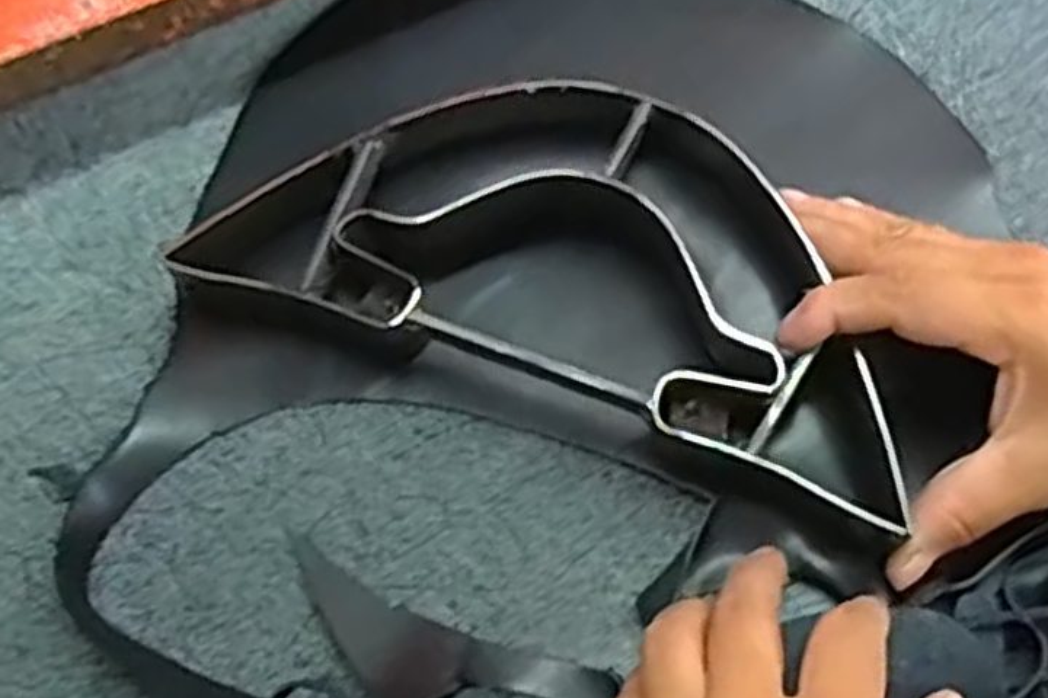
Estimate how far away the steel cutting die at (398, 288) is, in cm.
39.7
